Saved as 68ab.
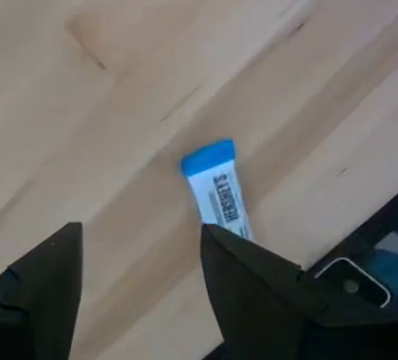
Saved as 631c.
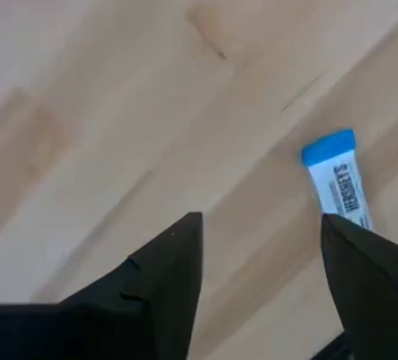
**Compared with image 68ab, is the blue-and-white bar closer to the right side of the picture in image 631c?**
yes

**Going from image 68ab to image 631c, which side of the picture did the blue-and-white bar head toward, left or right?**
right

